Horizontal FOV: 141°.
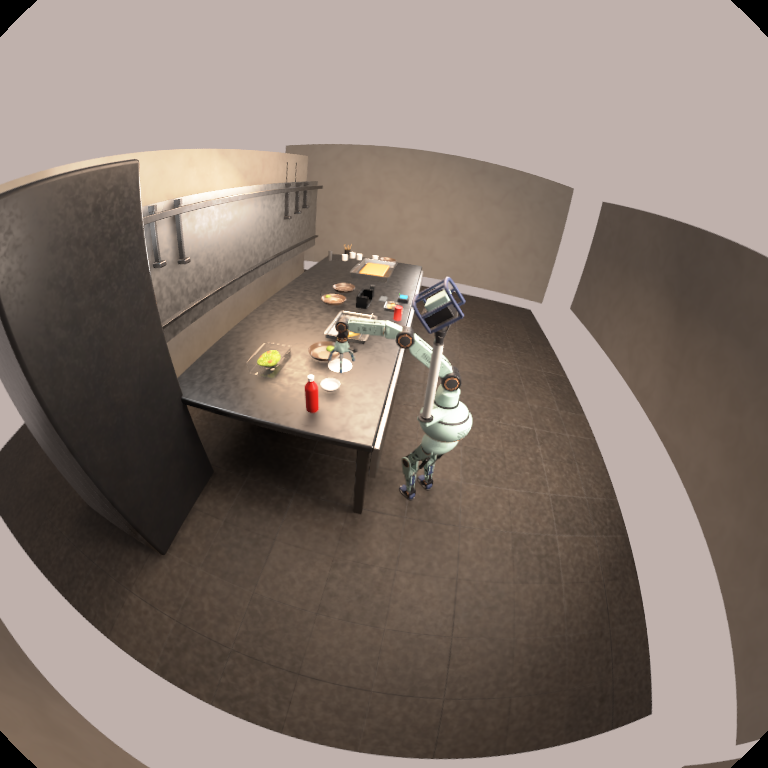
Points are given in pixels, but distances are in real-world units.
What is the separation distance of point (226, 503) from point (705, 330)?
19.106ft

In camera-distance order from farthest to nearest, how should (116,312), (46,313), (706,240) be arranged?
(706,240) > (116,312) > (46,313)

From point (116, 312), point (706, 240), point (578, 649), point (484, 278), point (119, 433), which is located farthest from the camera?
point (484, 278)

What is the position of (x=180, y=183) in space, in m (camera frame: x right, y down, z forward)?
(-2.017, -1.987, 2.174)

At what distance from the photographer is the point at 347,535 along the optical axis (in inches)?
83.14

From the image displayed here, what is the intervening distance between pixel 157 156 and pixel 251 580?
3.577 metres

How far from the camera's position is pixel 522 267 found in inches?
255.95

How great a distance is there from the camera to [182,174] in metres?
2.143

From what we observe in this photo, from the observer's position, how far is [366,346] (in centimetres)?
254.2

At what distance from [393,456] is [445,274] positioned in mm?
5512

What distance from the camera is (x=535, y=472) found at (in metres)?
2.742

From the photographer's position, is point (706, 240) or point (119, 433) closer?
point (119, 433)

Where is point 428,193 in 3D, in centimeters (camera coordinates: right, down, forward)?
(97.9, -419.3, 593.9)

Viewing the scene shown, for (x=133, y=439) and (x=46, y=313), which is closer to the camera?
(x=46, y=313)

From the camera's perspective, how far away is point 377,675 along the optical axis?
1.306 metres

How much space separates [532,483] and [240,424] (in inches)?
113.89

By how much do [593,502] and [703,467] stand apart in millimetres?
1884

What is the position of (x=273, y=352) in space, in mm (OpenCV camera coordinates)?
(-817, -233, 2202)

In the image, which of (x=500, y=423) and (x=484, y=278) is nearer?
(x=500, y=423)

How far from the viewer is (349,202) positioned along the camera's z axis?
633.5 cm

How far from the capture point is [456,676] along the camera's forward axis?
1306 mm

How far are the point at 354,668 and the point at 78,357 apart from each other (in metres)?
2.254

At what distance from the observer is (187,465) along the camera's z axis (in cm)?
195.1
